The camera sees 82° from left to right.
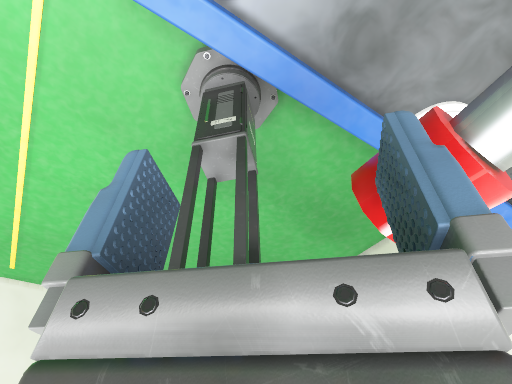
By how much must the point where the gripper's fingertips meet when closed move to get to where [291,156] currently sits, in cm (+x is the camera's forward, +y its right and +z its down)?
(137.7, 17.7, -17.0)

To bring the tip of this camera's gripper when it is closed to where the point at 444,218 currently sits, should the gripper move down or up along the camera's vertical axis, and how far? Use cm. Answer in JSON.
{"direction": "down", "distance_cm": 1.8}

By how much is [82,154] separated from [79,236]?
1596 mm

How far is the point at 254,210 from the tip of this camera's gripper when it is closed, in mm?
702

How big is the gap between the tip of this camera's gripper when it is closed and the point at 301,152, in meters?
1.391

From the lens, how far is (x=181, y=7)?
260 mm

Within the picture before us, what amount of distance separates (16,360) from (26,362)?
2.49 inches

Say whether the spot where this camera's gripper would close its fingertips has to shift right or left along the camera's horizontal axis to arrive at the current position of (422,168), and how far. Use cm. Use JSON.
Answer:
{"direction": "right", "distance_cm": 4.5}

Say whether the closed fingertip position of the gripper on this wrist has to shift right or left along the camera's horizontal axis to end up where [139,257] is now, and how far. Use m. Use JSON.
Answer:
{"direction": "left", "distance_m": 0.048}

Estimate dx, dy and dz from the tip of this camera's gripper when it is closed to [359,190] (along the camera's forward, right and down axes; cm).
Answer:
(2.0, 4.8, 1.1)

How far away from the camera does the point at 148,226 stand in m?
0.118

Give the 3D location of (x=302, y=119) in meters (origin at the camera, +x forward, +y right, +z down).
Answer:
(1.352, 0.213, -0.332)

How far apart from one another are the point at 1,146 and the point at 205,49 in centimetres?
112.5

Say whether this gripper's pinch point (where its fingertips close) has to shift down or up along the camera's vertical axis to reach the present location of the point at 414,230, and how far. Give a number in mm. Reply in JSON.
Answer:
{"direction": "down", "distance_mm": 23}

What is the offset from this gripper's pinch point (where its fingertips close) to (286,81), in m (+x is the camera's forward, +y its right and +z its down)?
(0.181, 0.028, -0.105)

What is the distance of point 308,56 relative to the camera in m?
0.312

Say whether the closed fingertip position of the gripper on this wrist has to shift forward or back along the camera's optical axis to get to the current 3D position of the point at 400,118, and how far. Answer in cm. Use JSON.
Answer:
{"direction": "back", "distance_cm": 2.7}

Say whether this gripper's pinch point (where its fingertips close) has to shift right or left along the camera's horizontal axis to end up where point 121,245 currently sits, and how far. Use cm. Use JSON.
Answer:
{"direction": "left", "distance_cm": 5.0}

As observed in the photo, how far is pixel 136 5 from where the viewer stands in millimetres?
1008

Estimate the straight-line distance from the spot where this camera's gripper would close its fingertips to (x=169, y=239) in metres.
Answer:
0.055
